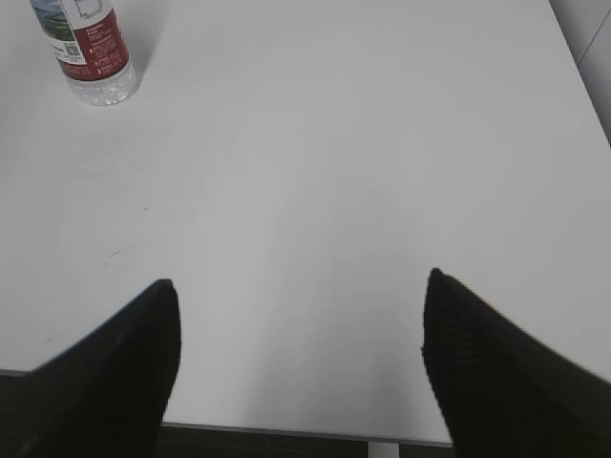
depth to the surface at (536, 251) = 398 mm
lens-to-surface at (43, 66) distance = 499 mm
the surface at (264, 423) depth estimate = 316 mm
distance the surface at (62, 246) to the surface at (424, 295) = 294 mm
the surface at (173, 150) camera depth = 443 mm
